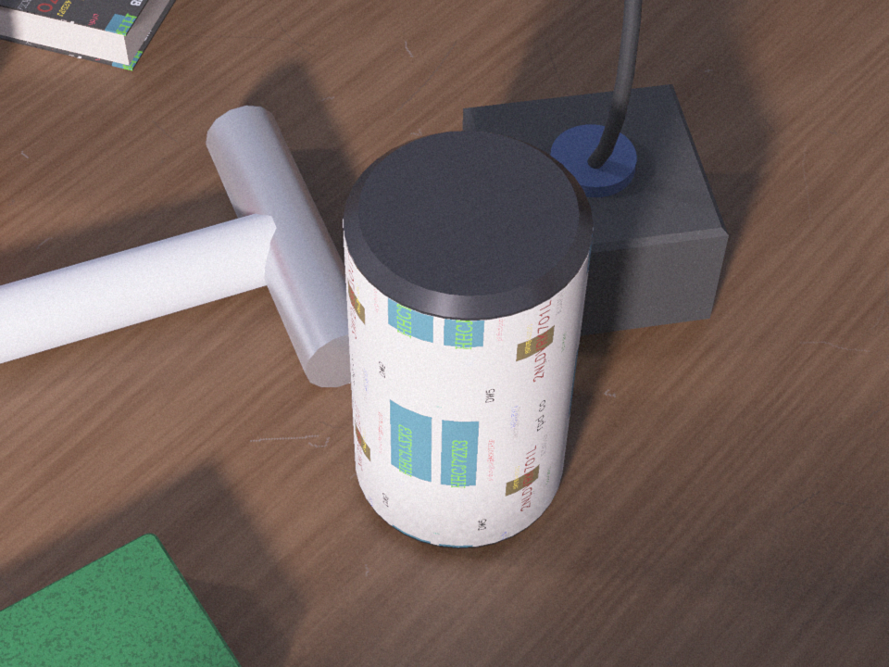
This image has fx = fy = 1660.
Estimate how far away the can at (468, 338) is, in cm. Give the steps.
True size ≈ 6.4 cm
Opposite edges: (349, 344), (579, 334)
Apparent size = √((579 − 349)² + (344 − 334)²) = 230 px
Depth = focal length × true size / apparent size = 1660 × 6.4 / 230 = 46.2 cm
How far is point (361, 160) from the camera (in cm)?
61.4
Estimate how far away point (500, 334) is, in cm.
42.6
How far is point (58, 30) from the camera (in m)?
0.638
